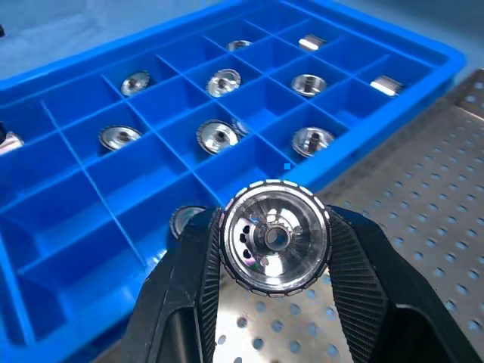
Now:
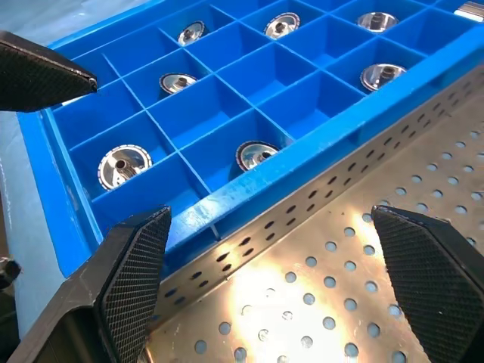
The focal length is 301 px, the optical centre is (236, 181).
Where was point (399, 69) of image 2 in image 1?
[325, 136]
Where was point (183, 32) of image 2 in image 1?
[127, 80]
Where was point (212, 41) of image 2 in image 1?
[155, 95]
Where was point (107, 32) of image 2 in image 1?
[46, 80]
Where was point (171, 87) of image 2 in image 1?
[111, 141]
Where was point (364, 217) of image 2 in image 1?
hidden
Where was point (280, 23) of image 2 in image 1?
[221, 78]
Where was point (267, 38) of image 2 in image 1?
[208, 96]
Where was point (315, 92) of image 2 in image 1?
[251, 153]
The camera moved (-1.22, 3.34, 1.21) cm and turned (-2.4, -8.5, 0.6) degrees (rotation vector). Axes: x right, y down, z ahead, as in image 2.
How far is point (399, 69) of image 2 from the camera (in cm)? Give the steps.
Same point in image 1: (325, 136)
Lens distortion: small
Corrected for the turn = (325, 136) rotated by (2.4, 8.5, -0.6) degrees = (376, 119)
Disparity in y = 119 - 69 = 50 px
Pixels from centre = 119 - 181 = -62 px
Depth = (focal length * move down - pixels from centre * move ahead) / disparity = (301 * 3.34 - (-62) * 1.21) / 50 = (1005.34 - (-75.02)) / 50 = 1080.36 / 50 = 21.6 cm
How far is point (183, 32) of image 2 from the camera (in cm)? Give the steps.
Same point in image 1: (127, 80)
Lens distortion: small
Corrected for the turn = (127, 80) rotated by (2.4, 8.5, -0.6) degrees = (173, 71)
Disparity in y = 71 - 32 = 39 px
Pixels from centre = 71 - 181 = -110 px
Depth = (focal length * move down - pixels from centre * move ahead) / disparity = (301 * 3.34 - (-110) * 1.21) / 39 = (1005.34 - (-133.1)) / 39 = 1138.44 / 39 = 29.2 cm
